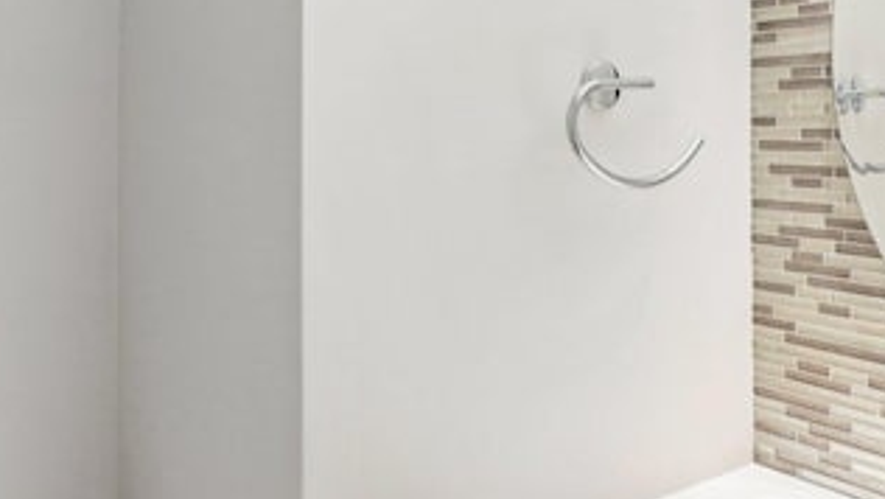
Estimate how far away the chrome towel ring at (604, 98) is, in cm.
112.3
